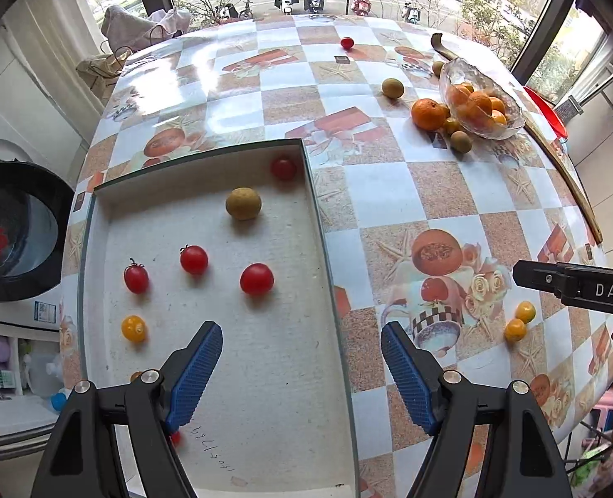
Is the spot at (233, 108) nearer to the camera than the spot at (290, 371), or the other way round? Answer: The spot at (290, 371) is closer to the camera.
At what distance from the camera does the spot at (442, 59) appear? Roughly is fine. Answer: 12 inches or so.
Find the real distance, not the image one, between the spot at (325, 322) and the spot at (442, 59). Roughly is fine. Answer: Straight line: 18 inches.
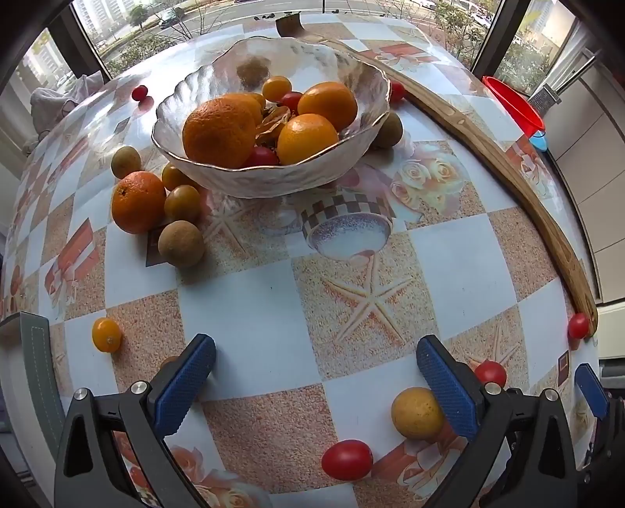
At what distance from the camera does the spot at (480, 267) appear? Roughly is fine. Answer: 5 inches or so.
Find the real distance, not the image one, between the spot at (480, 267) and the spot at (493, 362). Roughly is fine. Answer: Straight line: 2 inches.
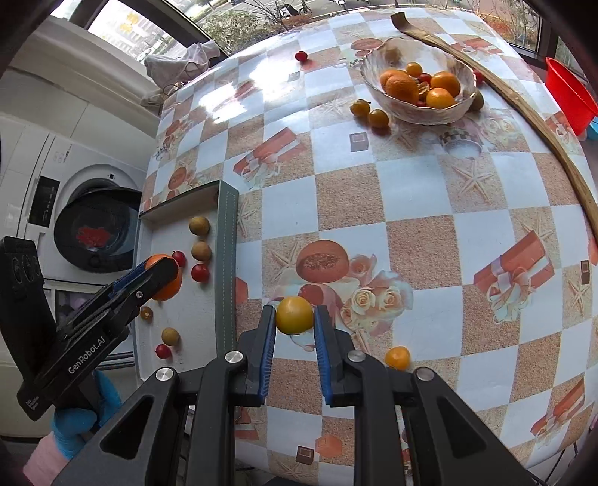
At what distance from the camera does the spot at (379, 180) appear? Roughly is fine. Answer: 8 inches or so.
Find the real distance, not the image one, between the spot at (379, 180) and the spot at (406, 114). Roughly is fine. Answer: Straight line: 3 inches.
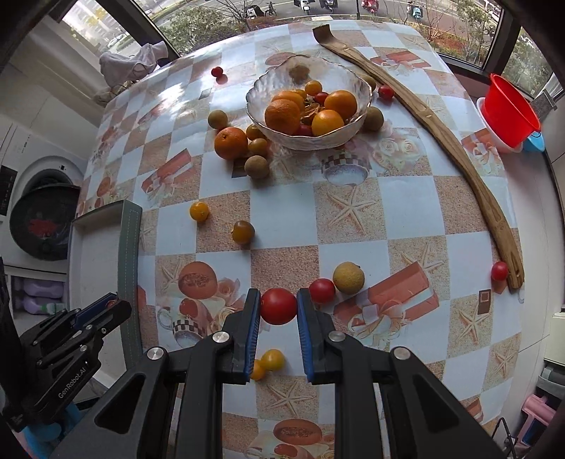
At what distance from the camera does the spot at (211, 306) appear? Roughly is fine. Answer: 8 inches or so.
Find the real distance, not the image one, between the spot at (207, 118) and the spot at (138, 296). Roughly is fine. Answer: Straight line: 10 inches.
